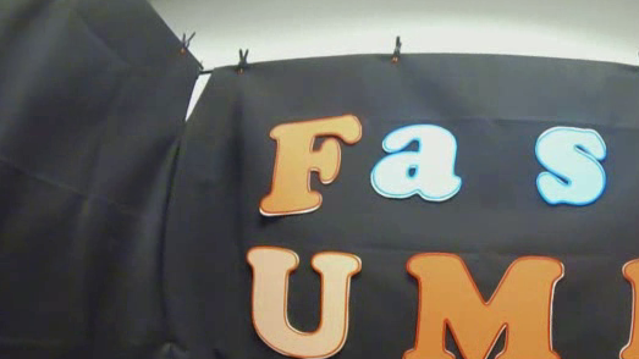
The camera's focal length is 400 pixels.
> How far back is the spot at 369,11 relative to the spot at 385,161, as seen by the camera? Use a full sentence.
Relative to the spot at 385,161, the spot at 369,11 is further back by 1.41m.
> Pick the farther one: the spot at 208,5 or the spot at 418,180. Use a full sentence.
Comparing the spot at 418,180 and the spot at 208,5, the more distant object is the spot at 208,5.
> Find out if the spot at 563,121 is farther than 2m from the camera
nope
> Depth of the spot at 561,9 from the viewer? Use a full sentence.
Along the camera's viewing axis, the spot at 561,9 is 1.92m out.
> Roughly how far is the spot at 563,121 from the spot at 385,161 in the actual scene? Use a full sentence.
A string stretched from the spot at 563,121 to the spot at 385,161 would measure 0.50m.
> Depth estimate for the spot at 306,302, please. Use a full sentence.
From the lens, the spot at 306,302 is about 0.89m away.
